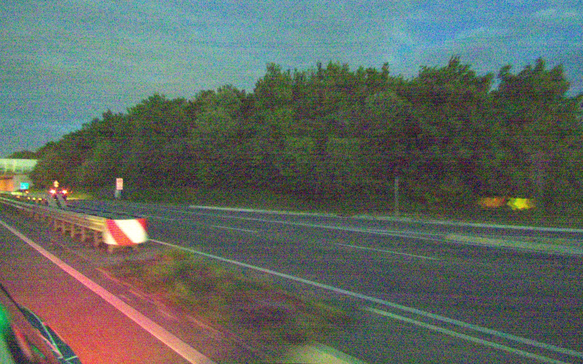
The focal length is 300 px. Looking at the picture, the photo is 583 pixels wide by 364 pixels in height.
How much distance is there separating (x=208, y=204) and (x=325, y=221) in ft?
60.6

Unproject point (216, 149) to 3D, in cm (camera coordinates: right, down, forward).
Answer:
(-823, -365, 3551)

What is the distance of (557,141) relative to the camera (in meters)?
24.2

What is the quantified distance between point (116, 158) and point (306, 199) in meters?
42.7

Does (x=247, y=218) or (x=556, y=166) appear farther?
(x=556, y=166)

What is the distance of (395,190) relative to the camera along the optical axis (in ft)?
79.0

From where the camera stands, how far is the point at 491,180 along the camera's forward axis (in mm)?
20377

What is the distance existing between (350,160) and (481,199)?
33.5 feet

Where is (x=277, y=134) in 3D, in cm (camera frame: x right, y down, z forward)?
(-93, -443, 2950)

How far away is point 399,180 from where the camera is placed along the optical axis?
77.6 feet

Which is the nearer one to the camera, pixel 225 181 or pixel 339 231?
pixel 339 231

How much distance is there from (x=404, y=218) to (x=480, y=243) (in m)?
9.14

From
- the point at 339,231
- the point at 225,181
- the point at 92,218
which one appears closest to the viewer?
the point at 92,218

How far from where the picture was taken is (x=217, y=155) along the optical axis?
32032mm

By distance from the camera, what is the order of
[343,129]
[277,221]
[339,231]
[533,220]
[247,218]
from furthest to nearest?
[343,129] > [533,220] > [247,218] > [277,221] > [339,231]

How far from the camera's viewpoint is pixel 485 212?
67.0 ft

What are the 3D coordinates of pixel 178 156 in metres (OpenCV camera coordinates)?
(-13.45, -2.98, 37.41)

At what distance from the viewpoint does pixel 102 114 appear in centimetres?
7858

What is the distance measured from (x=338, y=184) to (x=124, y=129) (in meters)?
59.7

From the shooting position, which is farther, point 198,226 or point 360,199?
point 360,199

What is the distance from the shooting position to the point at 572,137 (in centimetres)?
2544

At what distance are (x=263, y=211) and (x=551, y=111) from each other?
82.6ft

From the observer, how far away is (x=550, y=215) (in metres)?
20.5
